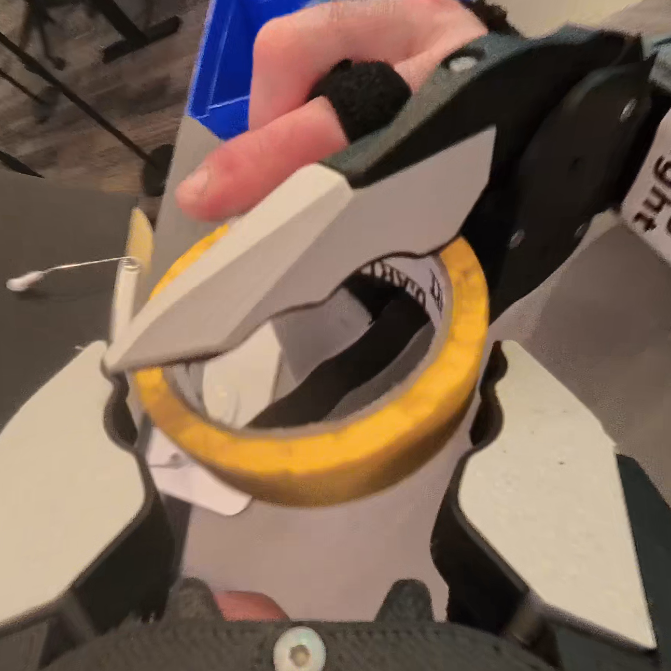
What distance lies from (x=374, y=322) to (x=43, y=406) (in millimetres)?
100

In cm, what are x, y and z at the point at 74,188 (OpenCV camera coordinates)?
(-23.3, -12.8, 36.2)

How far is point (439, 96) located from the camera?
90 mm

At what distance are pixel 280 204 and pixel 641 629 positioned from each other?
3.59 inches

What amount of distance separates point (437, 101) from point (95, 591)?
106 mm

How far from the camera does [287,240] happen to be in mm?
87

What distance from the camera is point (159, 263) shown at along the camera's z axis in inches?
23.69

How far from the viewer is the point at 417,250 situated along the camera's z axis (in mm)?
110

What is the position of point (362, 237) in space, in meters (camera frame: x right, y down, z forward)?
(0.005, -0.021, 0.096)

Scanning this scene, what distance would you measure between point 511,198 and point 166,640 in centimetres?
12.4

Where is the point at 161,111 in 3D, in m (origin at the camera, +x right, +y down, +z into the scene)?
(-0.844, -1.057, 2.011)

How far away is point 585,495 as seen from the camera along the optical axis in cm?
7.5

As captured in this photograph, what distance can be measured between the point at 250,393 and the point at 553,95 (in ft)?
1.348

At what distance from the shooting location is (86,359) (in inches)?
4.06

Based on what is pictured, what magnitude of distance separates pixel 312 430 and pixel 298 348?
7.1cm

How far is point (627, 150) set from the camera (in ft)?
0.461

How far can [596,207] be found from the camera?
0.501 feet

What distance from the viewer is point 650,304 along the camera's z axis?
1.136 feet
